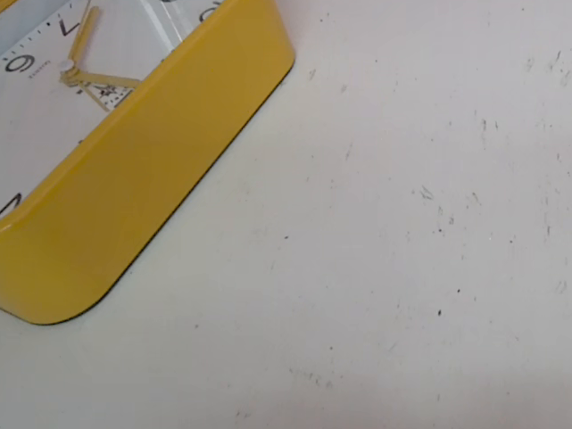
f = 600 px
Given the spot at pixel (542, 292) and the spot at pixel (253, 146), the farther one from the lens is the spot at pixel (253, 146).
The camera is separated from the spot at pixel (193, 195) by 24.6 cm.
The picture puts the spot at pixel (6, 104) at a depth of 25.7 cm.
